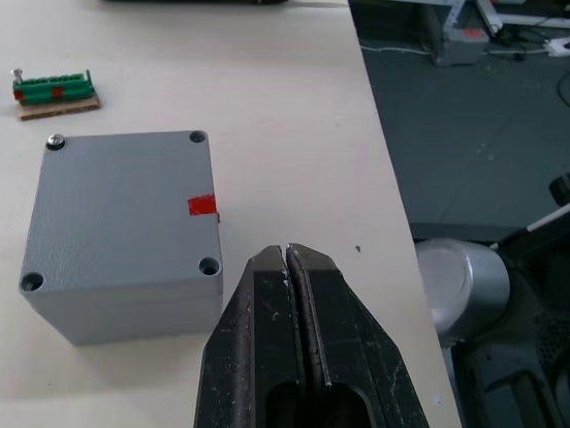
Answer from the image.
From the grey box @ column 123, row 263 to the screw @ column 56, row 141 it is 69 mm.
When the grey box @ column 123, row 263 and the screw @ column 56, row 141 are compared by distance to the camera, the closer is the grey box.
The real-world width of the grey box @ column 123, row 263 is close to 71 mm.
